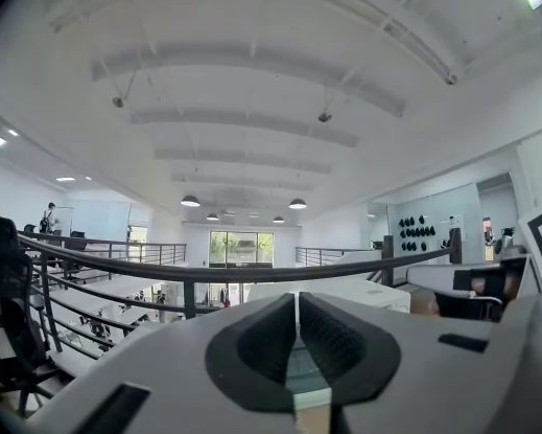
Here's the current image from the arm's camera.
distance camera pixel (x=298, y=224)
6.46 metres.
From where this photo was taken, how far away is pixel (x=253, y=156)?
4.13 metres.
Which is the far one, pixel (x=266, y=97) or pixel (x=423, y=160)?
Pixel (x=266, y=97).
From this vantage point, how far off is pixel (x=322, y=172)?
4.34 metres.
Tell me how far into the scene pixel (x=199, y=170) sits, measured from the camera.
4.59 metres.
From this vantage point, how far off is pixel (x=263, y=145)?
3.68 metres.
